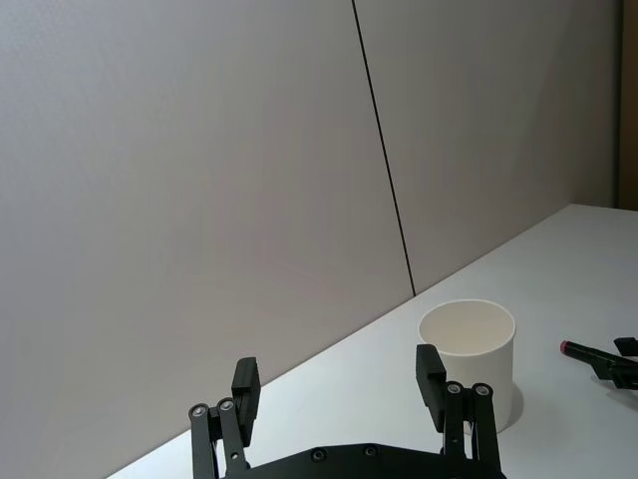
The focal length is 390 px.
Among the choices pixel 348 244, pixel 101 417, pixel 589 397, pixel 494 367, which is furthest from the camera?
pixel 348 244

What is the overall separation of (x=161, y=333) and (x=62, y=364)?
0.103 meters

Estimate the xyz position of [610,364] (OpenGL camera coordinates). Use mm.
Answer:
(289, -131, -387)

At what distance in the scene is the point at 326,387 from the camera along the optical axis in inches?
19.87

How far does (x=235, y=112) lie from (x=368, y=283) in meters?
0.314

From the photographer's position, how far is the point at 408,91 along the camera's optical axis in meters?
0.574

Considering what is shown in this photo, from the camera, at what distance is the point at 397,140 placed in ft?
1.907

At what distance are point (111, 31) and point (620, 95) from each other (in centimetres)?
95.5

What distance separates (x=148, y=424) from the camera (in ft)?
1.553

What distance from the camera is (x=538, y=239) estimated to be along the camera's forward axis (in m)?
0.734

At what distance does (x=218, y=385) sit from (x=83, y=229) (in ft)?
0.839

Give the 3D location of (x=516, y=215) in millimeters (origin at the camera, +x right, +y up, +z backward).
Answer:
(376, 35, -749)

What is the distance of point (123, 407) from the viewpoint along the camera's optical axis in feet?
1.496

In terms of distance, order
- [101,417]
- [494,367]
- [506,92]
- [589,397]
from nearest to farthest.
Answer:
[494,367]
[589,397]
[101,417]
[506,92]

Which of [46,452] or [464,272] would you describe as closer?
[46,452]

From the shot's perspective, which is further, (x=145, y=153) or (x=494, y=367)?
(x=145, y=153)

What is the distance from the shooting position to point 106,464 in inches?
17.95

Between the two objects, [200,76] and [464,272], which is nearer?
[200,76]

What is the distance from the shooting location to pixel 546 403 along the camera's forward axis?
0.402 meters

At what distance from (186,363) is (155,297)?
96 mm

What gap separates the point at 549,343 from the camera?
48.0 cm

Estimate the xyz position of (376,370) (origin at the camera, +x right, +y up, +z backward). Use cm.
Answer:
(7.3, -18.0, -51.4)

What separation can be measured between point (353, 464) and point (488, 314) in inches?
11.88
